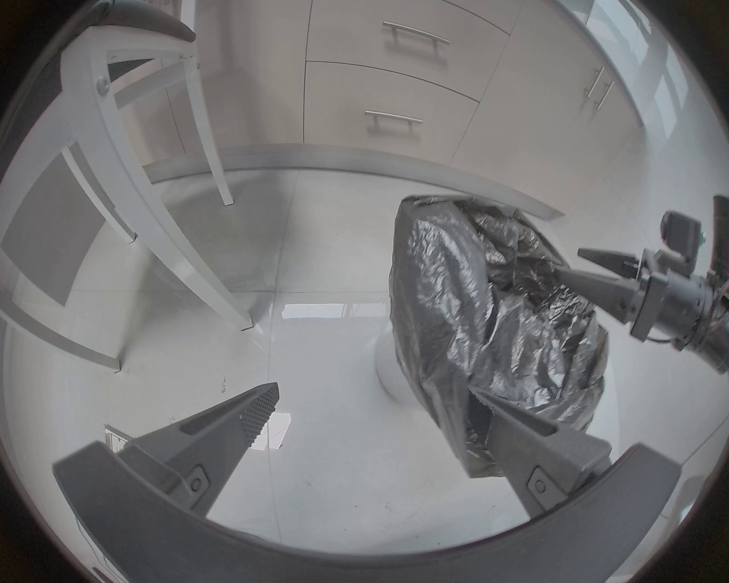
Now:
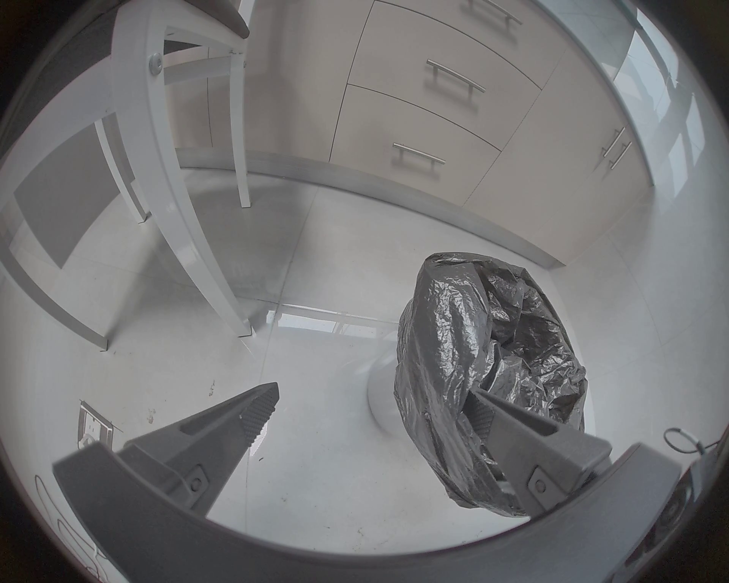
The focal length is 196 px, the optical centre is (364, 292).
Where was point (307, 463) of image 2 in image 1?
[327, 444]
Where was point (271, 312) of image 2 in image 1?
[270, 301]
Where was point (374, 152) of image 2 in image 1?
[347, 124]
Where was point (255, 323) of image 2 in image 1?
[256, 315]
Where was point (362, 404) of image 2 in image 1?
[373, 378]
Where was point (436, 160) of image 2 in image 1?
[413, 121]
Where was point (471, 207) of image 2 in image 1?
[458, 165]
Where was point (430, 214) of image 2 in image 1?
[417, 179]
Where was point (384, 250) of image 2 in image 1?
[374, 221]
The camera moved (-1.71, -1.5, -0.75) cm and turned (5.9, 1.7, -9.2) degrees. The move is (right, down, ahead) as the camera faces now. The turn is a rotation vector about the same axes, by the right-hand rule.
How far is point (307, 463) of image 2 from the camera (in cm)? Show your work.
Match in image 1: (327, 444)
Lens distortion: too large to triangulate
Depth by eye ≈ 23.9 cm
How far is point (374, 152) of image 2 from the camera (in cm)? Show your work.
Match in image 1: (347, 124)
Lens distortion: too large to triangulate
Depth by eye ≈ 47.4 cm
